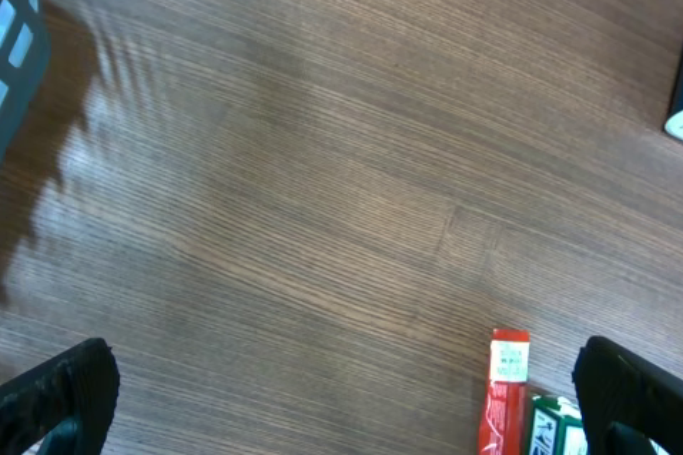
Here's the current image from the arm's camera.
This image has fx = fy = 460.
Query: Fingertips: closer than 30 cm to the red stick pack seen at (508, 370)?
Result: Yes
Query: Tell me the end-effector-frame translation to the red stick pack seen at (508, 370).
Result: 10.5 cm to the right, 16.2 cm down, 15.3 cm forward
